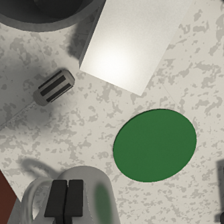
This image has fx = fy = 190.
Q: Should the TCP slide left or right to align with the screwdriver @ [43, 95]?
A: For the screwdriver @ [43, 95], it's left.
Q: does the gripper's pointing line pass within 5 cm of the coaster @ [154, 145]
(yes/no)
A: No
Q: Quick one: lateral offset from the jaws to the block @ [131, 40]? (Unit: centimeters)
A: About 3.7 cm right, I think.
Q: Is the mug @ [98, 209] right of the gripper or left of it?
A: The mug @ [98, 209]? right.
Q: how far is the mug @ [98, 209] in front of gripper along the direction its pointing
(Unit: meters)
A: Still 0.054 m.
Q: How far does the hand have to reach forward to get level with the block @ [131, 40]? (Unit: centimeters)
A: Looks like 5.5 cm.
